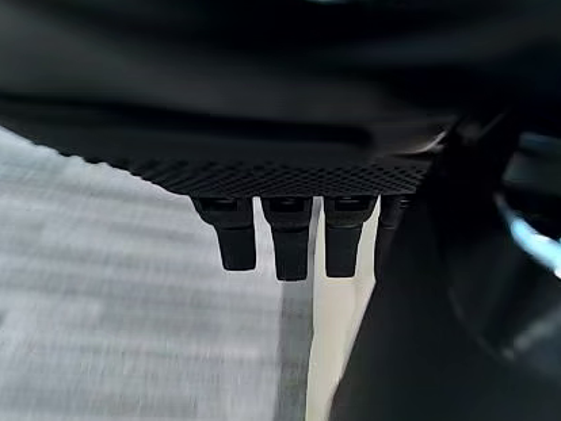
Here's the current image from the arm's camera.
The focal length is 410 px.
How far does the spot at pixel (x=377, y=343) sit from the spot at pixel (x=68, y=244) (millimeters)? Around 803 mm.
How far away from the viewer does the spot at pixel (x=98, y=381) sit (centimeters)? The depth is 66.9 cm.
